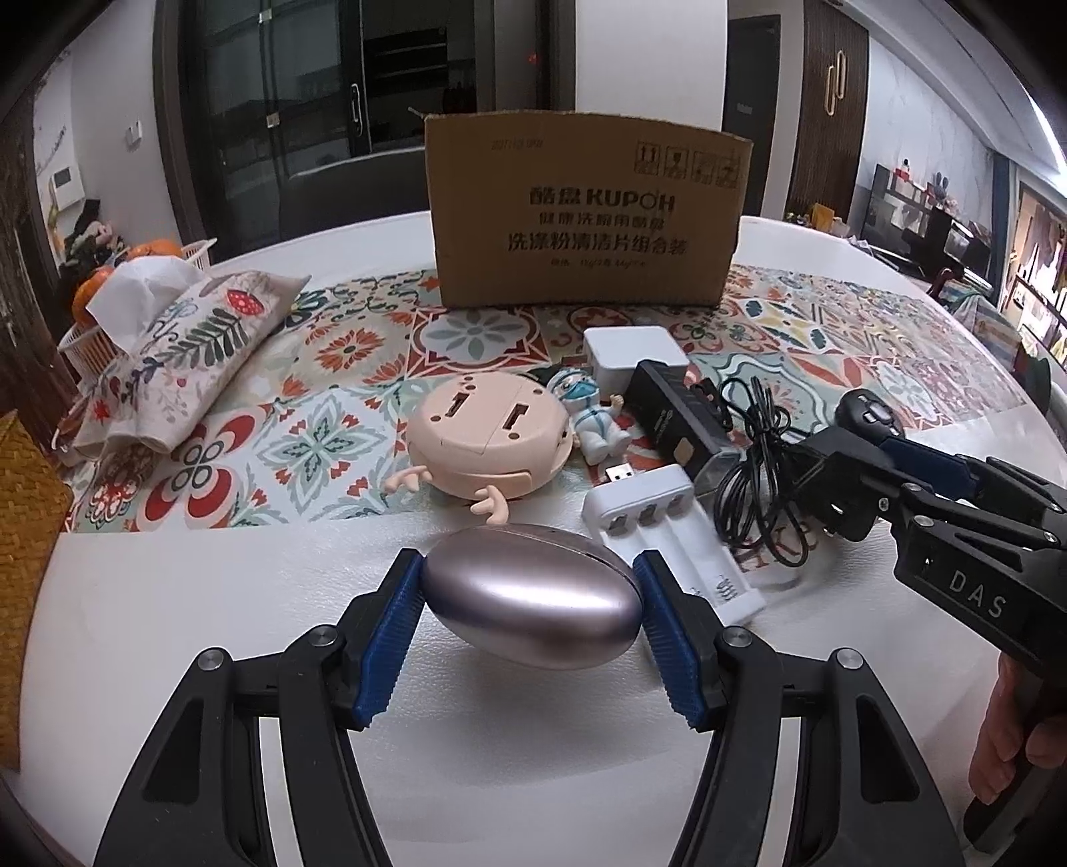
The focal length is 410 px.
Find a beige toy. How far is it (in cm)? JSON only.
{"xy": [487, 441], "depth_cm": 15.1}
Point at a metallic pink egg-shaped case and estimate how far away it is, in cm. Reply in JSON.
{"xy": [531, 601], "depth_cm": 8.9}
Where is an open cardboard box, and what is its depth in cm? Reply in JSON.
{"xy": [587, 214], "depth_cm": 23.8}
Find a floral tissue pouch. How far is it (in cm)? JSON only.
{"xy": [187, 347], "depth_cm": 19.8}
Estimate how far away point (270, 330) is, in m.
0.288
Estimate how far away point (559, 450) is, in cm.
16.5
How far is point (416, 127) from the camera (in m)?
2.369
